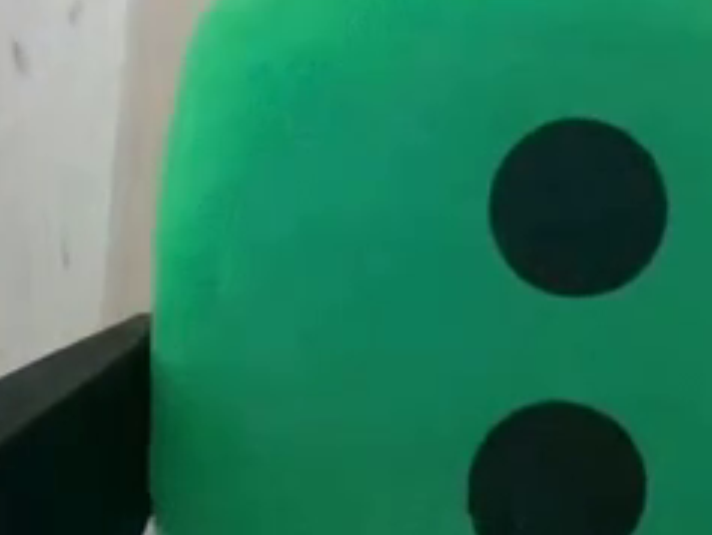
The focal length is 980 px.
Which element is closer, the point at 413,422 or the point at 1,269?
the point at 413,422

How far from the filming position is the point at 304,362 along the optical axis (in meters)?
0.092

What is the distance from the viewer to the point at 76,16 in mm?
169

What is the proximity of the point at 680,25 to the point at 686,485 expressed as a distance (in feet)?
0.140

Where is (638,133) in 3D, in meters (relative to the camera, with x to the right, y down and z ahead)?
(0.026, -0.012, 0.086)

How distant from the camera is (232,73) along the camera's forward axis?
3.56 inches

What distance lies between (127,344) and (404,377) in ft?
0.092

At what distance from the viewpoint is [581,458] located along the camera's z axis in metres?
0.090

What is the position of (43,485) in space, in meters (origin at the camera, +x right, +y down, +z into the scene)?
(-0.025, 0.017, 0.082)

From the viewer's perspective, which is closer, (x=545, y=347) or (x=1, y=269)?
(x=545, y=347)

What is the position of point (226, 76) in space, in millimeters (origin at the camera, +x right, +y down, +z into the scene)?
(-12, -18, 91)

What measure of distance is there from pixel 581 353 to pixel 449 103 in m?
0.026

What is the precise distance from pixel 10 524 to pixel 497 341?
43 mm

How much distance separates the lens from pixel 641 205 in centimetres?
8.7

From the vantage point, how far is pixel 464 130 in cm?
8.8

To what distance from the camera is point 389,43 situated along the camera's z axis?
88 millimetres

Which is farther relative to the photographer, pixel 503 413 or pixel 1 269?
pixel 1 269

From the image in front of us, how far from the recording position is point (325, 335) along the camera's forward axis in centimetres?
9.1

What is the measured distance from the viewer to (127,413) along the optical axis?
96mm

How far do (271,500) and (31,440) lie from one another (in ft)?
0.077
